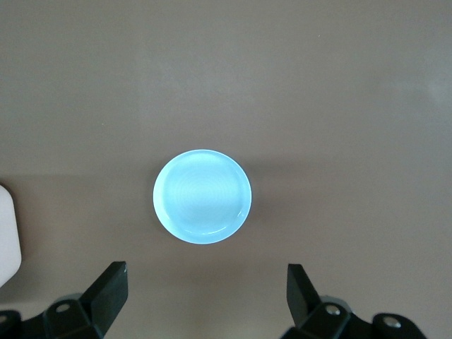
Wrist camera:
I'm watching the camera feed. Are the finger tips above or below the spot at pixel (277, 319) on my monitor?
above
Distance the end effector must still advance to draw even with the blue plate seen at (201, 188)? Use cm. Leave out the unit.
36.8
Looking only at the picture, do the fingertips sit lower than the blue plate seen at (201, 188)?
yes
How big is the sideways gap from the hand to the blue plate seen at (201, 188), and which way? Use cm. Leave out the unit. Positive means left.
3.6
